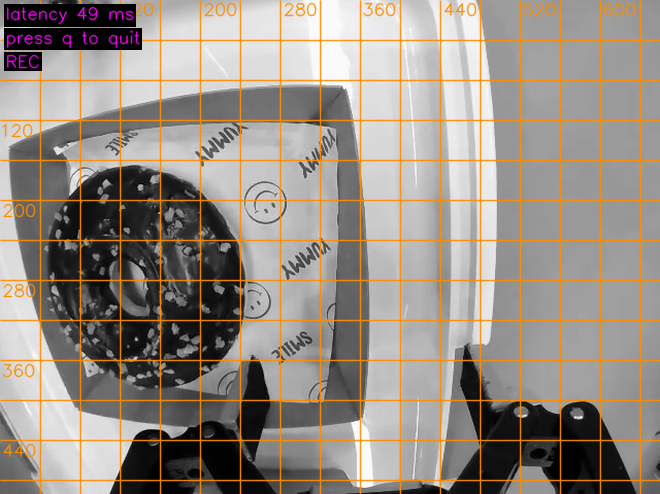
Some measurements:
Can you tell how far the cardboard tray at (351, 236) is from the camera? 141 millimeters.
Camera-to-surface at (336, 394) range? The camera is 158 millimeters from the surface at (336, 394).
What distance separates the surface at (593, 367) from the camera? Roughly 195 millimeters.
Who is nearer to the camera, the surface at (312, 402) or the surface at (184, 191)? The surface at (184, 191) is closer to the camera.
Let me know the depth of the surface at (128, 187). It's about 123 millimeters away.
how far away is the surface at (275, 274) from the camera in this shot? I'd say 159 millimeters.
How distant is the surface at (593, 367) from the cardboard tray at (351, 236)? approx 194 millimeters
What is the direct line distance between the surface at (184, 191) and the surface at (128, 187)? My estimate is 22 millimeters.
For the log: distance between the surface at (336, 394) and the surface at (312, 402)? My estimate is 12 millimeters.
